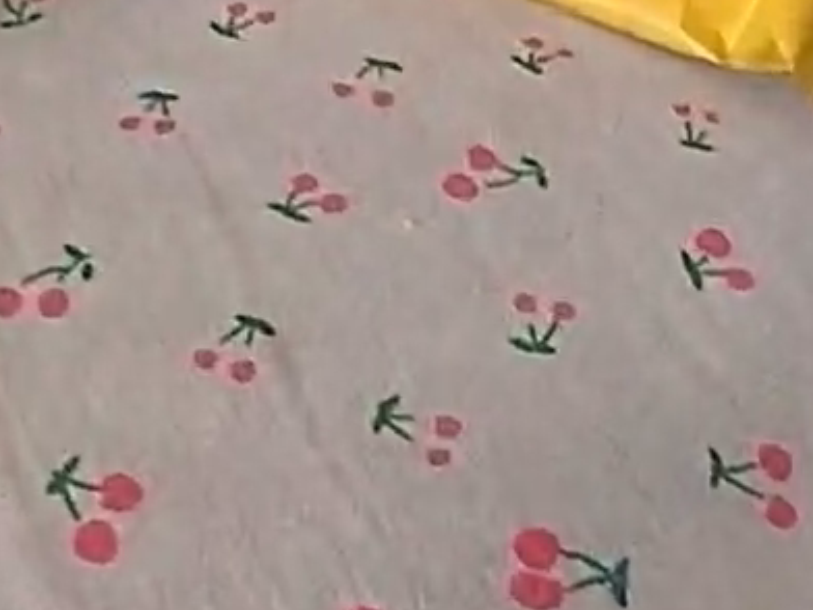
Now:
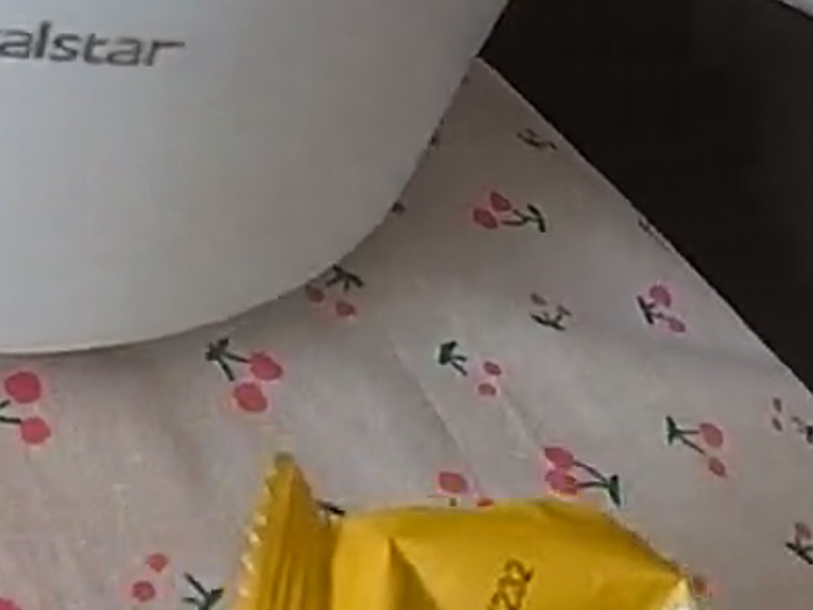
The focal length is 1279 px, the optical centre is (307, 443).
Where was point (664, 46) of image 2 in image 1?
out of view
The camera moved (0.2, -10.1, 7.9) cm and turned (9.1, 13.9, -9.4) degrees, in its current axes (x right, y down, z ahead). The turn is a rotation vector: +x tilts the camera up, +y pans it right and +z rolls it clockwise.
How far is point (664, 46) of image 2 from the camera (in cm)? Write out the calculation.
Match in image 1: out of view, so can't triangulate
Estimated depth ≈ 48.9 cm
